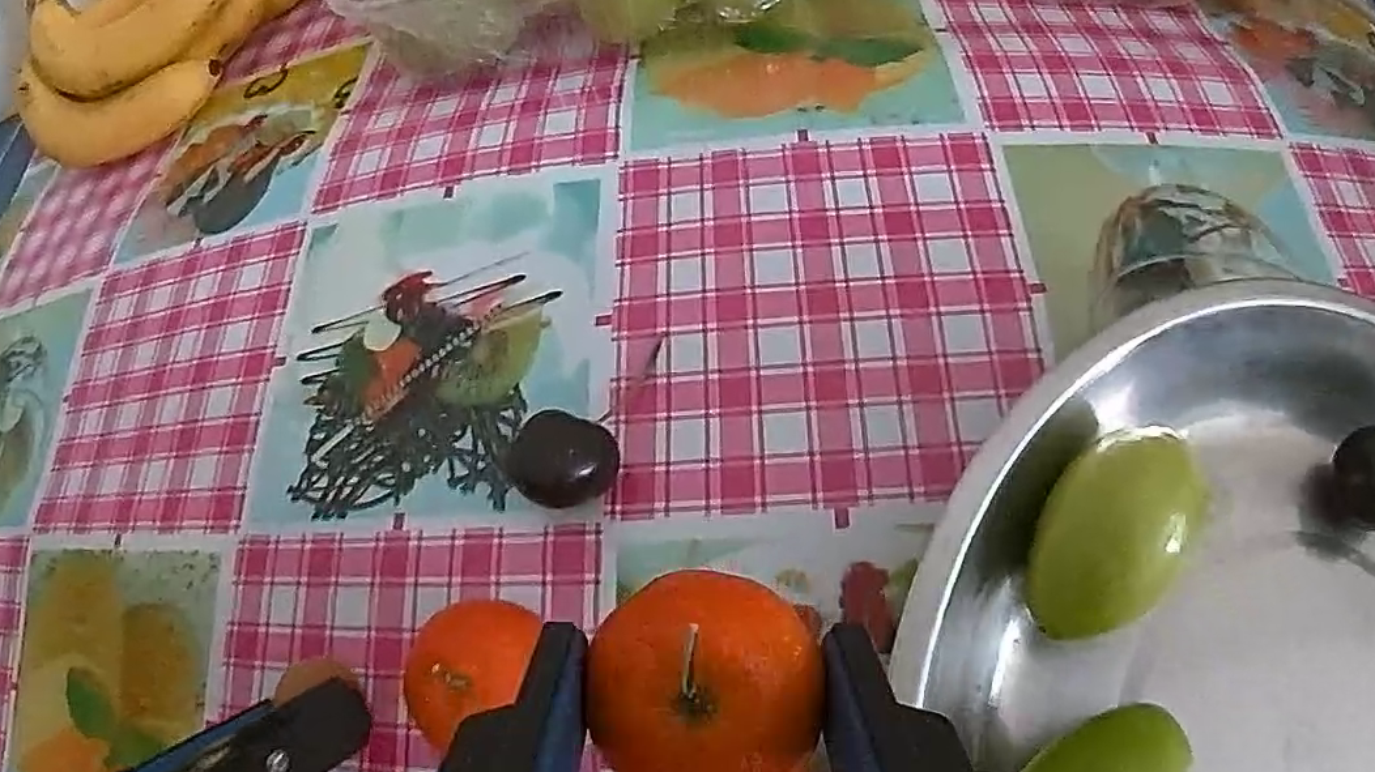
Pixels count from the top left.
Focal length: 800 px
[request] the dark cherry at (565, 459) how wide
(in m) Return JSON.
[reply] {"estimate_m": 0.028}
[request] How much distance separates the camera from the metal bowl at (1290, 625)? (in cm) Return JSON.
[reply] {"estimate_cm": 16.9}
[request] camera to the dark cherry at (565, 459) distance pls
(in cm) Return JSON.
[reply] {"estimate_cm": 20.2}
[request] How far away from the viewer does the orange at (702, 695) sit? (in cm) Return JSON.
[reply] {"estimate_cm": 11.0}
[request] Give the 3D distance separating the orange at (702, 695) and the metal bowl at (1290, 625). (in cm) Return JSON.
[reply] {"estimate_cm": 17.1}
